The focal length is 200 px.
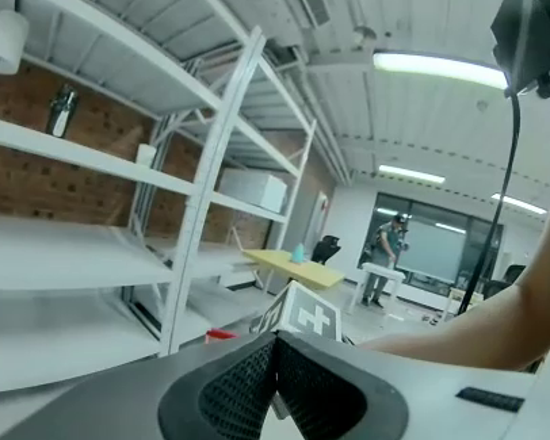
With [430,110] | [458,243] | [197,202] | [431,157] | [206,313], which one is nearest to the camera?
[197,202]

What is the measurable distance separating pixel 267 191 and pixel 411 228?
483.2 centimetres

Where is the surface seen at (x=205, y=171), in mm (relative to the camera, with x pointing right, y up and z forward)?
(-331, 235, 938)

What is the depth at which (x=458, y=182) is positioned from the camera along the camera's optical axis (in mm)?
3563

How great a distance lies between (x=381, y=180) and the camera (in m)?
5.107

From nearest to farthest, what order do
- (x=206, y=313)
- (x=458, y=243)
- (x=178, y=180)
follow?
(x=178, y=180) → (x=206, y=313) → (x=458, y=243)

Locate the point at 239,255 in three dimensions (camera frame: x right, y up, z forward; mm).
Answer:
(-299, -294, 1675)

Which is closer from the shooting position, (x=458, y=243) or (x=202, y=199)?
(x=202, y=199)

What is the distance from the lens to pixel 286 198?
2797 mm

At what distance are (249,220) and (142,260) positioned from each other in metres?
1.685

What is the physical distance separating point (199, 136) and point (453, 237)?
19.522 feet

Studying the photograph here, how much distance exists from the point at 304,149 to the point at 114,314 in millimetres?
1944

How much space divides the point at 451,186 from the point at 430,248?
5.365 feet

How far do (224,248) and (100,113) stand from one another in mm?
1378

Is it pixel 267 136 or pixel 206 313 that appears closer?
pixel 206 313

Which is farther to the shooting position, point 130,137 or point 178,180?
point 130,137

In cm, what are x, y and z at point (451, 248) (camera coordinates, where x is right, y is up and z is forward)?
(450.2, -67.6, 427.1)

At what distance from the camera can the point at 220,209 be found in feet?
6.639

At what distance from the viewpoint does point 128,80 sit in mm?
750

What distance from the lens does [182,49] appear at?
104.3cm

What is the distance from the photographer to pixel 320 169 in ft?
13.818

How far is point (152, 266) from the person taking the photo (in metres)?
0.854

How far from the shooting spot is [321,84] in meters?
2.489
